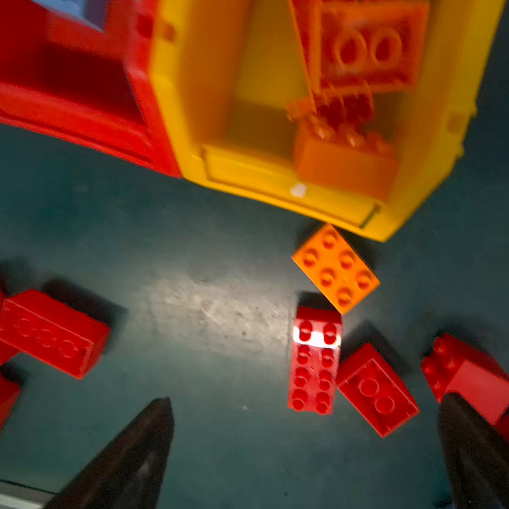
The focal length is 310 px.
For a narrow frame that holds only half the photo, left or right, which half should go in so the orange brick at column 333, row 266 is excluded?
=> left
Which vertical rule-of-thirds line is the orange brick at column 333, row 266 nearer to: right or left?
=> right
